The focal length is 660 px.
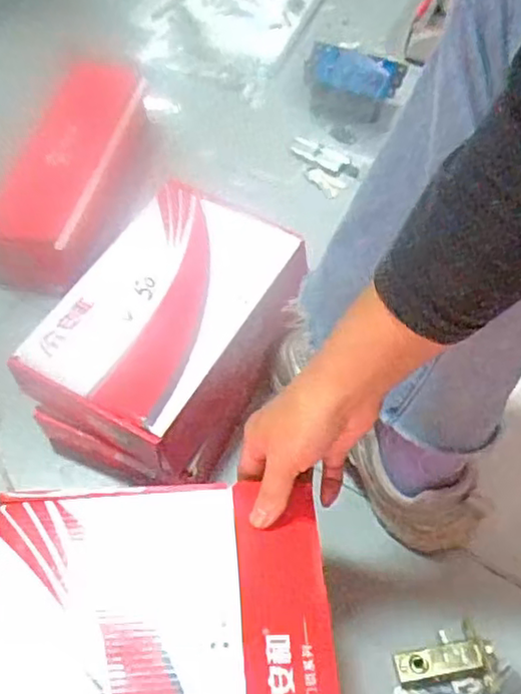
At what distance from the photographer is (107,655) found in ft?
1.195

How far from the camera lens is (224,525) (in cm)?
41.2

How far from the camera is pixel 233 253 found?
606 mm

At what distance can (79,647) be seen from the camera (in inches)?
14.44

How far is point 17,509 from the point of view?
41.1 cm

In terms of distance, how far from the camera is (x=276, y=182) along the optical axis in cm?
80.9

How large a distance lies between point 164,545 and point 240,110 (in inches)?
24.59

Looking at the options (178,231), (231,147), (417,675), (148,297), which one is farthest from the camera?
(231,147)

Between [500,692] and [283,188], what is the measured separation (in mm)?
571

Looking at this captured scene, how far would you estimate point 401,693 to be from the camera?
0.511 m

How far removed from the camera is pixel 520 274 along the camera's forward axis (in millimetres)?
313

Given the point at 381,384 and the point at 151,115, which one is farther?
the point at 151,115

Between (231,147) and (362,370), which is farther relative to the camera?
(231,147)

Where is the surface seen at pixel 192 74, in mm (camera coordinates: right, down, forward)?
(-87, -343, 858)

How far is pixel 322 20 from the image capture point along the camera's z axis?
0.972 meters

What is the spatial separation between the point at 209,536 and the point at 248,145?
1.815 ft

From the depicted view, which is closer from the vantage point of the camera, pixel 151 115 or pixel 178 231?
pixel 178 231

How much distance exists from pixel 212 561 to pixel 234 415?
0.832 feet

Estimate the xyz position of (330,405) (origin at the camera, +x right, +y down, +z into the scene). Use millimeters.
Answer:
(37, 32, 356)

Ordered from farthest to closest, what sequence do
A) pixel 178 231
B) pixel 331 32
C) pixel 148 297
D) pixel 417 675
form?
pixel 331 32 → pixel 178 231 → pixel 148 297 → pixel 417 675

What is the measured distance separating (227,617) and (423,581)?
0.849ft

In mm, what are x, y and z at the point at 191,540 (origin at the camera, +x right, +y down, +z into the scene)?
(-43, 121, 405)

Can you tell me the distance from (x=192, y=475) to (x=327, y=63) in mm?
553
